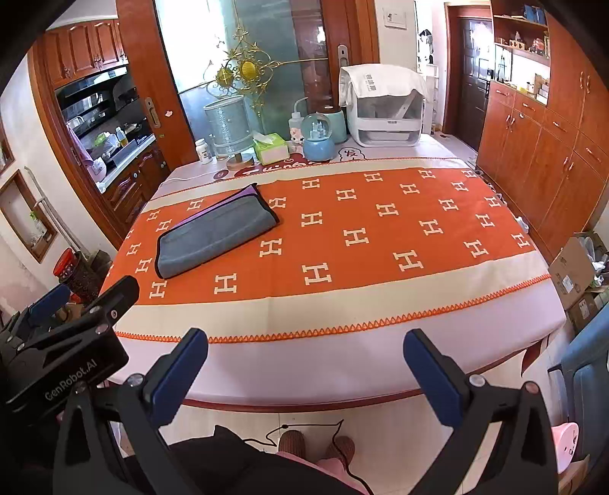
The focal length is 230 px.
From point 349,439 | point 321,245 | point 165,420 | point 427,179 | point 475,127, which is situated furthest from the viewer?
point 475,127

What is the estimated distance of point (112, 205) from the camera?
3.779 ft

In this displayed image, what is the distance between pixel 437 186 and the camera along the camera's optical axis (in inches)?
21.65

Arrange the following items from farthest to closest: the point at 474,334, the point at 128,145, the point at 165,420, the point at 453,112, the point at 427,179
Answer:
the point at 453,112
the point at 128,145
the point at 427,179
the point at 474,334
the point at 165,420

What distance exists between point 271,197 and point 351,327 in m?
0.401

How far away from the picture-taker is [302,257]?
44.6 cm

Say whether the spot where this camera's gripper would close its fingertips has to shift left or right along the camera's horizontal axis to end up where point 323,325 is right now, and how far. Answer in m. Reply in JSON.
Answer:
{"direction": "right", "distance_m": 0.027}

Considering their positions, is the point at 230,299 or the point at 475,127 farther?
the point at 475,127

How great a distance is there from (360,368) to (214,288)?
29.9 centimetres

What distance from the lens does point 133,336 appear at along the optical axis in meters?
0.370

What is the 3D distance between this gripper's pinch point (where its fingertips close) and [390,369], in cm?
23.8

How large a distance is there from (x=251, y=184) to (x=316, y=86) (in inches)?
20.24

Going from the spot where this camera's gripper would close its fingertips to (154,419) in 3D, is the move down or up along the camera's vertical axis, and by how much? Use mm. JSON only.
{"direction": "down", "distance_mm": 22}

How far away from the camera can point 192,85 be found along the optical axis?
0.650 meters

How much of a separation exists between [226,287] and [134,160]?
1762 mm

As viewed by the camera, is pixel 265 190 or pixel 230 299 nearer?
pixel 230 299

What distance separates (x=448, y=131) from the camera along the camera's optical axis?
2.655 metres

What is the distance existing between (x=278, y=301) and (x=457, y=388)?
0.344m

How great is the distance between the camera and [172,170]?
0.932 m

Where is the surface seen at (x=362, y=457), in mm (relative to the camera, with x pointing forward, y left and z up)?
(704, -242, -826)

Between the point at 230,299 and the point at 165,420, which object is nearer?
the point at 165,420

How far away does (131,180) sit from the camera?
53.10 inches

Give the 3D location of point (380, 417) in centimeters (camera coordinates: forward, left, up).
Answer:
(81.8, -33.0, -68.1)

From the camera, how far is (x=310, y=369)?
31.3 cm

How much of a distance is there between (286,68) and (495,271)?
3.030 ft

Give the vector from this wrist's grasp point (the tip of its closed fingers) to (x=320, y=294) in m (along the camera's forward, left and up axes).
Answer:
(0.261, -0.024, -0.019)

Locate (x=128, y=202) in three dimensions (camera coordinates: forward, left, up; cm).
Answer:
(133.9, 133.1, 44.5)
